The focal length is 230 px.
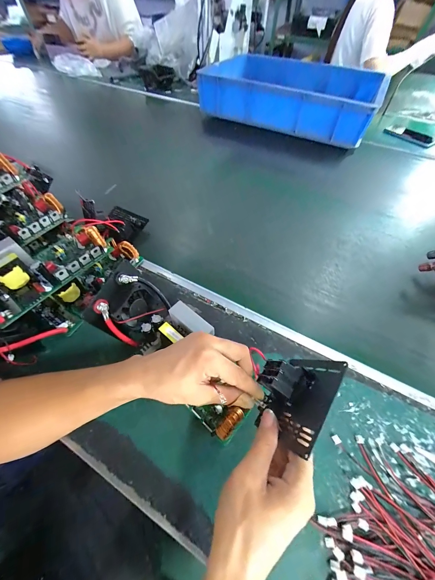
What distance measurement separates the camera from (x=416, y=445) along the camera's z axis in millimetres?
292

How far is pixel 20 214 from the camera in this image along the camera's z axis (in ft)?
1.45

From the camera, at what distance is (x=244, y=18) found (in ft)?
3.62

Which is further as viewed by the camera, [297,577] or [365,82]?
[365,82]

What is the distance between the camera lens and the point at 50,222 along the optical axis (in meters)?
0.44

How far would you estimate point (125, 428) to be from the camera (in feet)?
0.99

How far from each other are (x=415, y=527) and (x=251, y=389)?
22.2 cm

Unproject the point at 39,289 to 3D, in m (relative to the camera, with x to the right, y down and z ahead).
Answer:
(-0.265, 0.000, 0.348)

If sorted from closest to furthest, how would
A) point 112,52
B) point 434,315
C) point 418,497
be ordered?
point 418,497 < point 434,315 < point 112,52

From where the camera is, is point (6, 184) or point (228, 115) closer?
point (6, 184)

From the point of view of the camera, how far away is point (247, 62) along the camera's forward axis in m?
0.90

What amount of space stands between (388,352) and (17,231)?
661 mm

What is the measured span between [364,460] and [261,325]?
20.9cm

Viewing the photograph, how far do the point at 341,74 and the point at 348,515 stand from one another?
1268 mm

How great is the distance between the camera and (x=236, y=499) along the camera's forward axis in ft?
0.62

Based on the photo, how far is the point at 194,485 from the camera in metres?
0.27

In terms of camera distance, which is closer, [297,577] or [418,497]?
[297,577]

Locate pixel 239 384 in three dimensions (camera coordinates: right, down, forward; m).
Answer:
(0.023, 0.099, 0.245)

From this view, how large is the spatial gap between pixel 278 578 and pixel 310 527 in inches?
2.09

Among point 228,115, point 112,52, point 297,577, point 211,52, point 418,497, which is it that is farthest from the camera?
point 112,52

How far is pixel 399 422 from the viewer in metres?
0.31

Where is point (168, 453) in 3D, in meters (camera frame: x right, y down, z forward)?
(-0.061, 0.201, 0.287)

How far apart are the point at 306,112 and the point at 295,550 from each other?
95.5 cm
